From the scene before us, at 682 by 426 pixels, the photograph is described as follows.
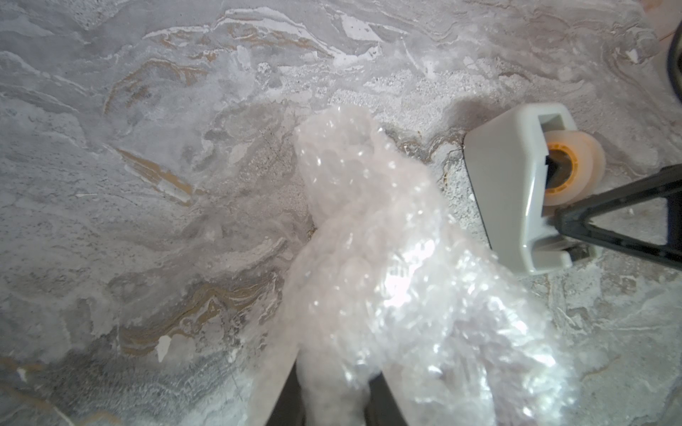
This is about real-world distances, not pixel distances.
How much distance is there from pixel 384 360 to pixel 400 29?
237 millimetres

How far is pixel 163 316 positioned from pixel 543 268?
250 millimetres

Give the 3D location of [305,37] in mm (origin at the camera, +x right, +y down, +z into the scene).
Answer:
(-23, -128, 182)

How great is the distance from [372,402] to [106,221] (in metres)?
0.163

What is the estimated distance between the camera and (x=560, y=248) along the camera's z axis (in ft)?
0.545

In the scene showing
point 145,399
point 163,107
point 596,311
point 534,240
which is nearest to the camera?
point 145,399

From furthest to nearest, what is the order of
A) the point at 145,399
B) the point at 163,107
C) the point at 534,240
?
the point at 534,240 > the point at 163,107 > the point at 145,399

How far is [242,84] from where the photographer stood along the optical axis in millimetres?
165

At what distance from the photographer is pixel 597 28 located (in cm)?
27.4

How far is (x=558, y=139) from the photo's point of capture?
159mm

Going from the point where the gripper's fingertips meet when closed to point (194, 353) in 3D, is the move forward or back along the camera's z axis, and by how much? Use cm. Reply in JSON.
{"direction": "forward", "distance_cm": 4.1}

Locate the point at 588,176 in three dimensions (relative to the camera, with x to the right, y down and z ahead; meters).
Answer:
(0.162, -0.024, 0.152)

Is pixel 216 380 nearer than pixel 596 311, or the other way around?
pixel 216 380

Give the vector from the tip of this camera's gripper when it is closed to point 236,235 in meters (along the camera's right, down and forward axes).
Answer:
(-0.062, -0.039, 0.055)

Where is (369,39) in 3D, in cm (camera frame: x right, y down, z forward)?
(2.8, -13.6, 19.6)

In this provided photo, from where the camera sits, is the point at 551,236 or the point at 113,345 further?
the point at 551,236

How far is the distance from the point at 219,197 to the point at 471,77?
233 mm

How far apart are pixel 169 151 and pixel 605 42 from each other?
0.457 m

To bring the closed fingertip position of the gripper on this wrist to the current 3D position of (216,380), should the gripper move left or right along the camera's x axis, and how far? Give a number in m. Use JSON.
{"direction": "left", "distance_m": 0.068}

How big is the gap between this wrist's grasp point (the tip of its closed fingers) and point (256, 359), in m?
0.073

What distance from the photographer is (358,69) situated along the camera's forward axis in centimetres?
19.0

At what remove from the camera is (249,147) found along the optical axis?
16.0 centimetres

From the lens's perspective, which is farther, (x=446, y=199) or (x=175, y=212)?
(x=446, y=199)

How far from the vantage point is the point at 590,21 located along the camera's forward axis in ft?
0.898

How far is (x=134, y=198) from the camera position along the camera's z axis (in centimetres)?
14.0

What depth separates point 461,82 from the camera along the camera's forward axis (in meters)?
0.213

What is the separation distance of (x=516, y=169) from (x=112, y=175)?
0.256 metres
